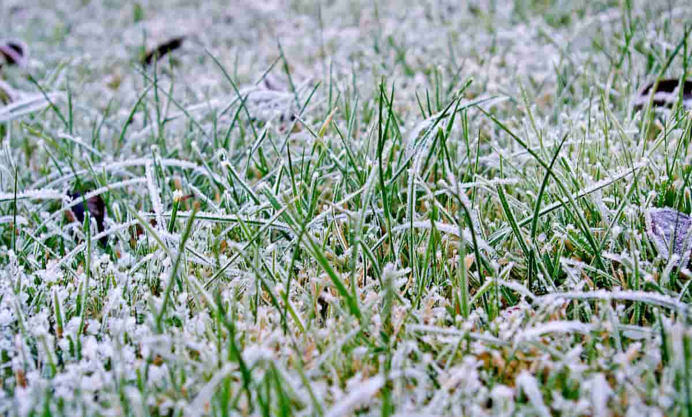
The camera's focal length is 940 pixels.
Prompt: Which is the more distant of point (187,123) and point (429,289)?
Response: Point (187,123)

Prompt: Estimate depth: the dark leaf fragment at pixel (93,211).
Response: 446 millimetres

Prompt: Camera-to-point (38,234) range?
Response: 426 millimetres

Prompt: For this image, determine the depth of point (597,279).
Response: 371 millimetres

